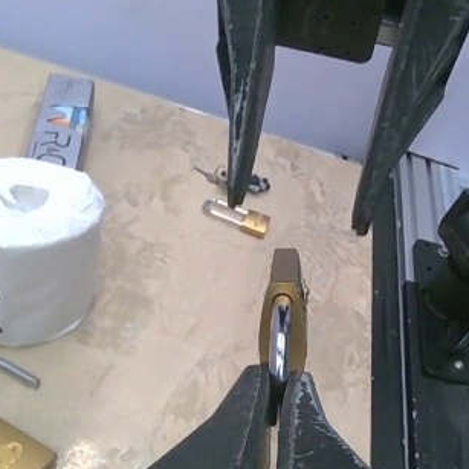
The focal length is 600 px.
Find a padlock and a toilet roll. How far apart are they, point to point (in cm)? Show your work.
Padlock: at (3, 462), depth ≈ 39.7 cm
Toilet roll: at (20, 217), depth ≈ 41.4 cm
Offset across the image ≈ 16.6 cm
Depth offset = 41.4 − 39.7 = 1.7 cm
Distance = √(offset across the image² + depth offset²) = √(16.6² + 1.7²) = 16.7 cm
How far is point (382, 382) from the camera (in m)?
0.569
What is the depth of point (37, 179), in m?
0.449
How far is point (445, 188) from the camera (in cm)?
83.0
